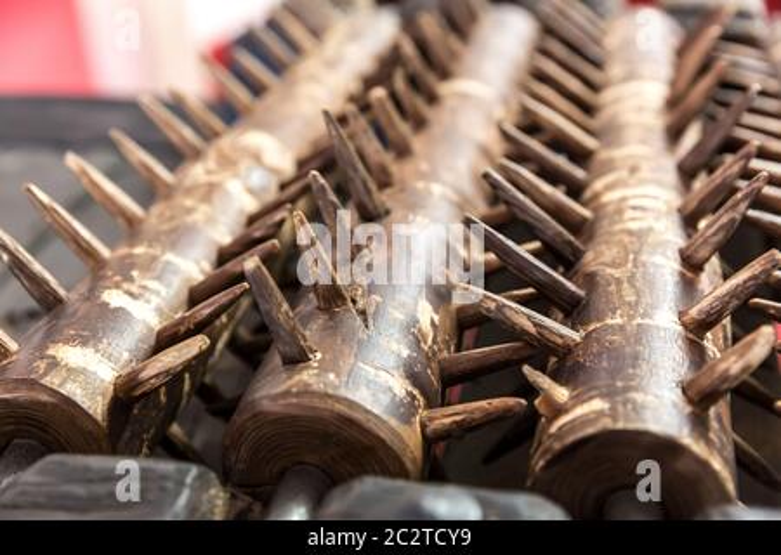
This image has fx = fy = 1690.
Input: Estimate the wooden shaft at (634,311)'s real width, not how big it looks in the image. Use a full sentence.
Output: Width-wise, the wooden shaft at (634,311) comes in at 83 mm.
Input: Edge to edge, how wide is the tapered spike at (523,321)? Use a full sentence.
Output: The true width of the tapered spike at (523,321) is 15 mm.
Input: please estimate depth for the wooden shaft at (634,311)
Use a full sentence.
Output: The wooden shaft at (634,311) lies at roughly 975 mm from the camera.
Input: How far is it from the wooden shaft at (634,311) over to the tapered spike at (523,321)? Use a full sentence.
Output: The actual distance between the wooden shaft at (634,311) and the tapered spike at (523,321) is close to 71 mm.
